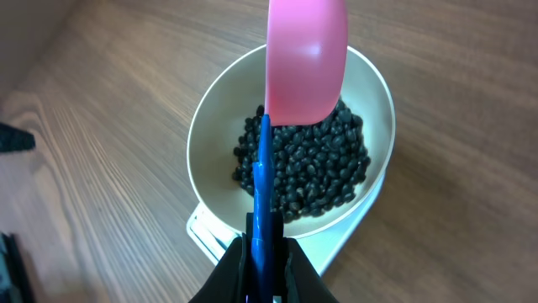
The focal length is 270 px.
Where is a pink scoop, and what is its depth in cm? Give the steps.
Position in the image: (307, 28)
Endpoints: (266, 61), (345, 63)
Span in pixels = √((345 − 266)² + (63 − 61)²) = 79 px
True span ≈ 3.3 cm
Distance = focal length × true span / span in pixels = 270 × 3.3 / 79 = 11.3 cm
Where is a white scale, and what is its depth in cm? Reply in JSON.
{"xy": [212, 236], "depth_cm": 30.0}
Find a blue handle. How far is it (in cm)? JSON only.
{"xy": [264, 186], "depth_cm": 9.0}
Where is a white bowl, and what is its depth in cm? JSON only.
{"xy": [232, 99], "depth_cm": 27.0}
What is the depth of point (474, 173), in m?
0.235
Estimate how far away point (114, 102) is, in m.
0.486
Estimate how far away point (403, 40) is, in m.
0.301
